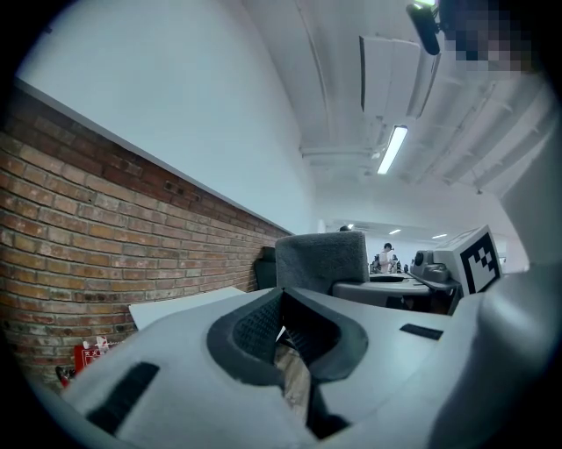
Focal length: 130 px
Of the surface at column 400, row 194 and the surface at column 212, row 185, the one in front from the camera's view is the surface at column 212, row 185.
From the camera's viewpoint, the farther of the surface at column 292, row 141 and the surface at column 164, row 249 is the surface at column 292, row 141.
From where the picture was taken, the surface at column 371, row 191 is about 312 cm away.
